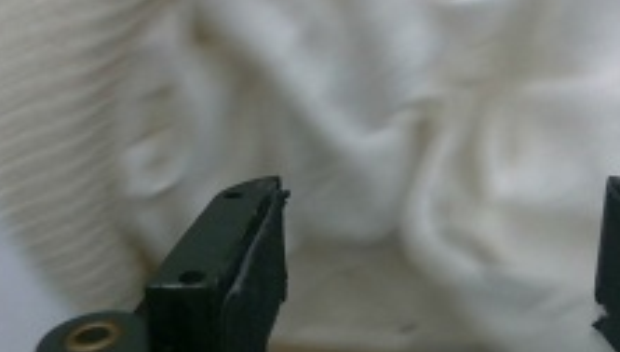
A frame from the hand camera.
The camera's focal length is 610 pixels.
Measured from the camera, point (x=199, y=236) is 8.3 centimeters away.
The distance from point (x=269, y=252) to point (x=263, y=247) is 0.4 centimeters.
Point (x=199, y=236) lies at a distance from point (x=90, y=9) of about 9.2 centimeters.
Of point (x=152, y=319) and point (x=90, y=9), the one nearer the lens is point (x=152, y=319).
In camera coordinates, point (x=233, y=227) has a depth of 8.4 centimeters.
